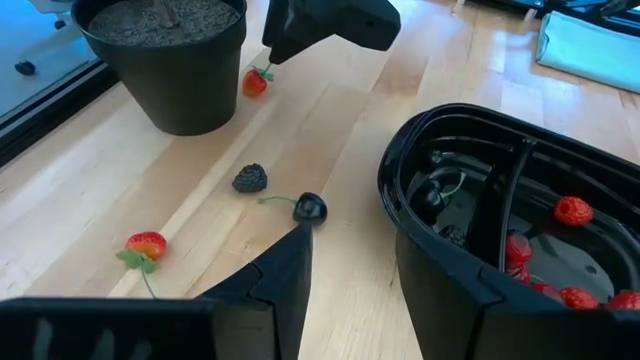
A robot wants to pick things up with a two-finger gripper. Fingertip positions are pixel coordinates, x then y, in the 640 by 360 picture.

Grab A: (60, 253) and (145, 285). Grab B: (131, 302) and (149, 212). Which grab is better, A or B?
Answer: B

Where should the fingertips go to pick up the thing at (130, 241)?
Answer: [[109, 236], [188, 270]]

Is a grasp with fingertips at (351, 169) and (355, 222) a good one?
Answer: No

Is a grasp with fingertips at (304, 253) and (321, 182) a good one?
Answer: Yes

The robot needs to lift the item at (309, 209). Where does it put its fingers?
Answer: [[287, 190], [336, 241]]

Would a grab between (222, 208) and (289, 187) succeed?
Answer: No

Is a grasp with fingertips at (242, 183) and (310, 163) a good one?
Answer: No

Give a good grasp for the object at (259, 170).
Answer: [[214, 190], [285, 177]]

